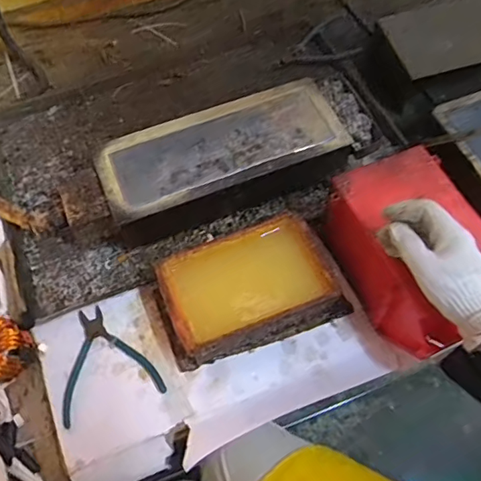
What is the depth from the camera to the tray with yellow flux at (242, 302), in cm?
64.7
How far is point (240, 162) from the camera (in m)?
0.70
